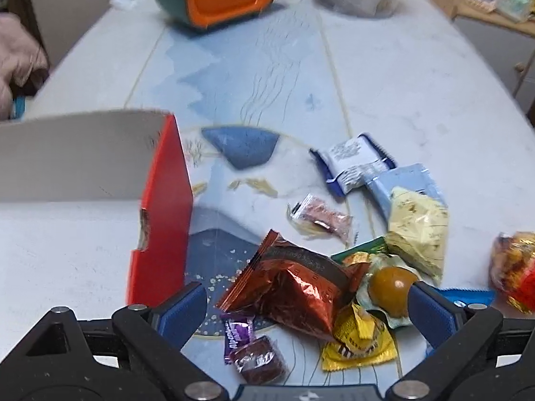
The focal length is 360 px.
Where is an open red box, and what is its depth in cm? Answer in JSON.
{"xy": [160, 213], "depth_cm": 22.7}
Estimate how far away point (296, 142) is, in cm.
39.8
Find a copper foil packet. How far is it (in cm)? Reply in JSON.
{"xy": [297, 284], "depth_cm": 23.7}
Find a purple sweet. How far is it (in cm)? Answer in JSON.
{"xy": [237, 333], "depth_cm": 25.3}
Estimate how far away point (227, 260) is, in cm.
30.2
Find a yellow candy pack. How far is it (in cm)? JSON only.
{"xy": [358, 347], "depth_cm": 23.3}
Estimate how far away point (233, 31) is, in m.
0.558
